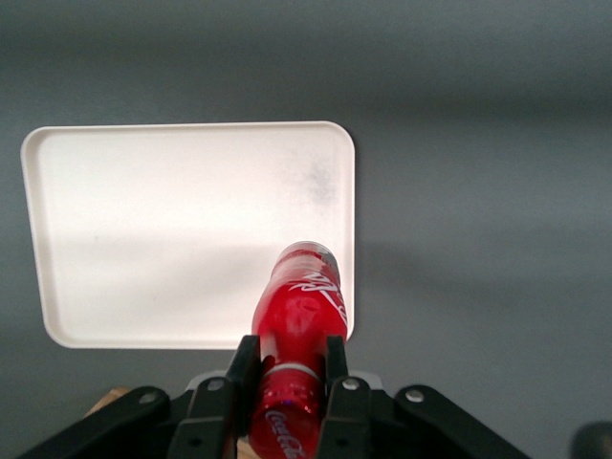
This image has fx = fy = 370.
Prompt: How much more distant from the viewpoint is the cream-beige tray @ 172,210 than the bottle @ 300,315, in centimeters? Number only.
Response: 26.1

Prompt: What's the camera's distance to point 38,410, in centimeters? Number only.
Response: 48.0

Prompt: What's the distance to point 552,71 from the camera position, in centimeters? Number only.
Response: 39.6

Prompt: Determine whether point 183,141 or point 290,277 is closer to the camera.
Response: point 290,277

Prompt: Give the depth of point 305,164 relative to the camera. Give it in centimeters. Number only.
Response: 41.8

Prompt: Checking: how far is point 496,214 from my camera right now, in centimeters? Number only.
Response: 42.3

Prompt: I'd like to know the distance between the bottle @ 300,315 and point 305,164. Give it in centimeters. Number only.
Response: 27.2

